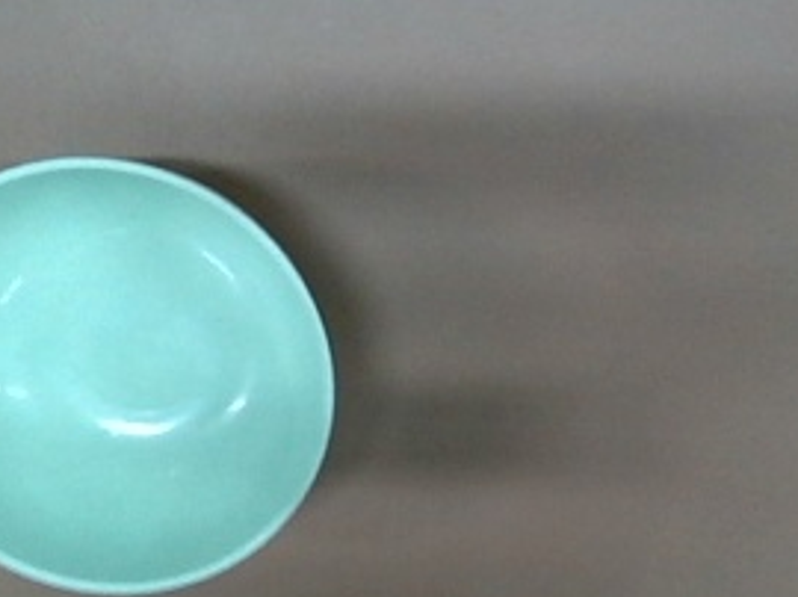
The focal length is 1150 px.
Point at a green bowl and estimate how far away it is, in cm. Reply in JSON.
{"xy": [99, 362], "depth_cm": 38.3}
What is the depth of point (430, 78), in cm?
35.7
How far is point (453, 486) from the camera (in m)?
0.40
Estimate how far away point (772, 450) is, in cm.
39.5
